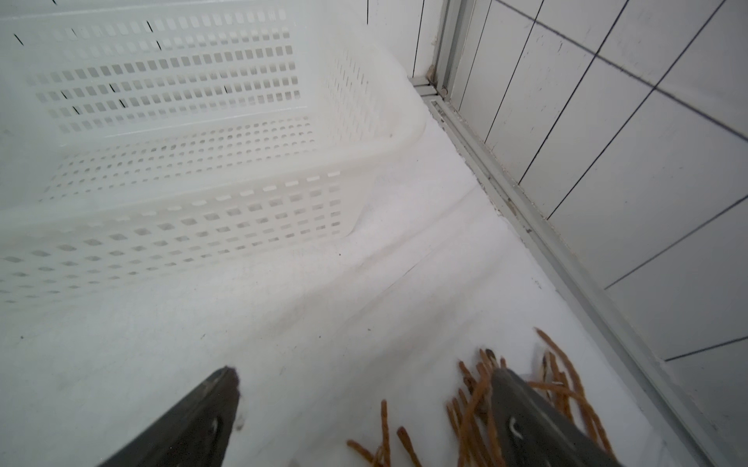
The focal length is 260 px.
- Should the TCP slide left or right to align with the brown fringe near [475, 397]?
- The answer is right.
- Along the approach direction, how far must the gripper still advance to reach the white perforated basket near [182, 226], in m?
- Estimated 0.071 meters.
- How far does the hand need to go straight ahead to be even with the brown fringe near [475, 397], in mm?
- The brown fringe near [475, 397]: 32 millimeters.
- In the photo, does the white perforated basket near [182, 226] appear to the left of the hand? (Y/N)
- Y.
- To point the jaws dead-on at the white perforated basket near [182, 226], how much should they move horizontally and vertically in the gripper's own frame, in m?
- It's 0.106 meters left and 0.025 meters up.
